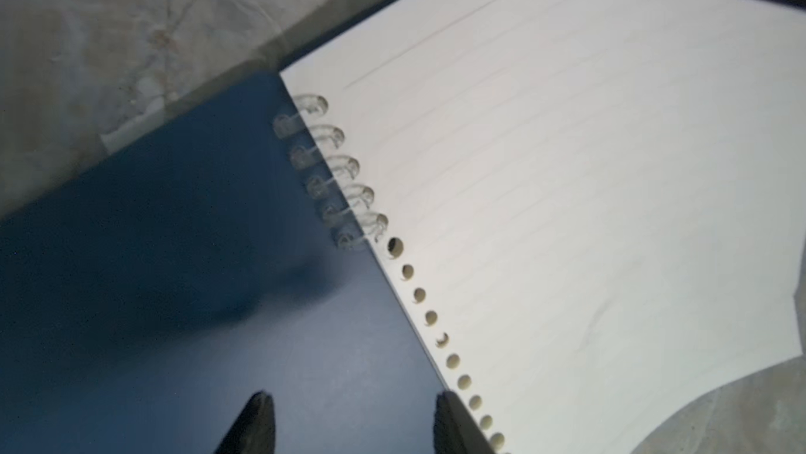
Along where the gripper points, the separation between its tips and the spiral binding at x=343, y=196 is 47 millimetres.
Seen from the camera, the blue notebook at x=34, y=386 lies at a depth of 108 millimetres.
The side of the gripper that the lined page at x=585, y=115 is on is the right.
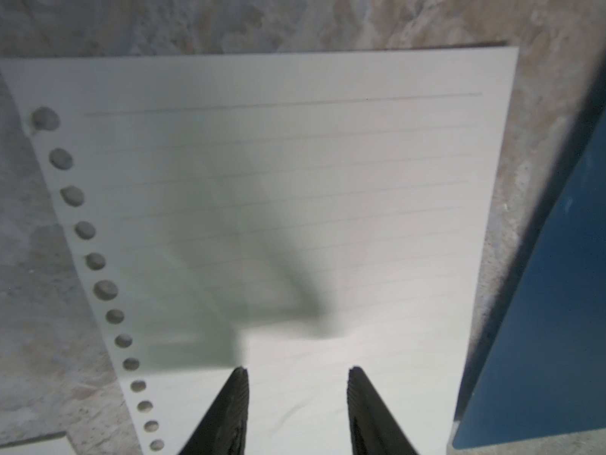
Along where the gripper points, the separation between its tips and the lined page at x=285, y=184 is 21 millimetres.
